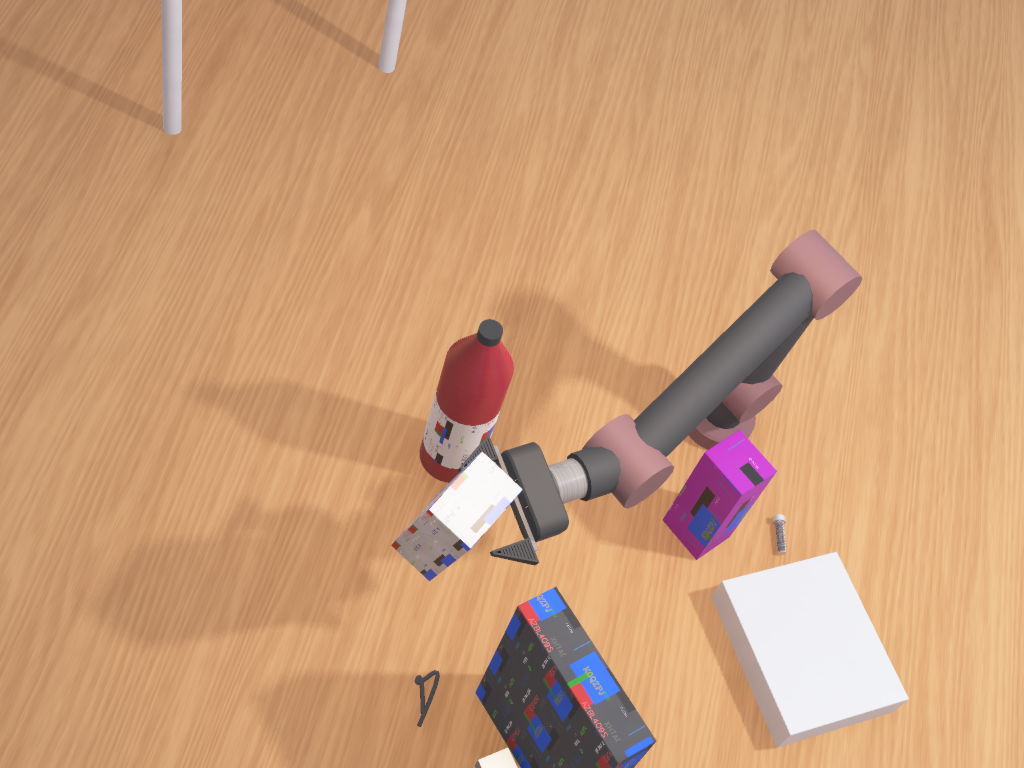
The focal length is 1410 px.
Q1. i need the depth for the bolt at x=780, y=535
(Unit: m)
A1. The distance from the camera to the bolt at x=780, y=535 is 1.99 m.

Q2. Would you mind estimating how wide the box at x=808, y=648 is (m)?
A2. Measured across, the box at x=808, y=648 comes to 0.19 m.

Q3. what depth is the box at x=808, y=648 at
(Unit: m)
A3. The box at x=808, y=648 lies at roughly 1.86 m from the camera.

